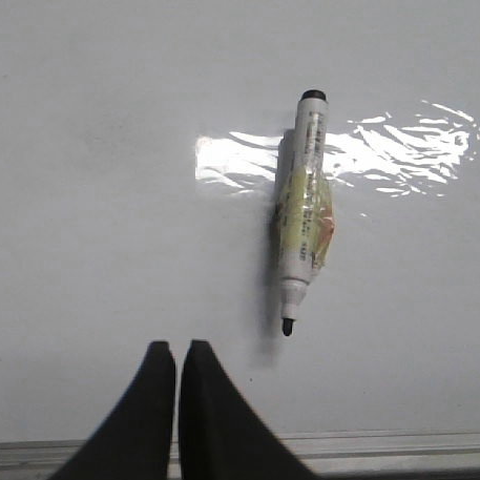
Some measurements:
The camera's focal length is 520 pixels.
Q: Which side, right or left, should the arm veer to deliberately nudge the whiteboard at column 1, row 211?
A: left
Q: Moving sideways at a steady speed, the whiteboard at column 1, row 211 would exit the picture slowest by heading which way, left or right?
A: right
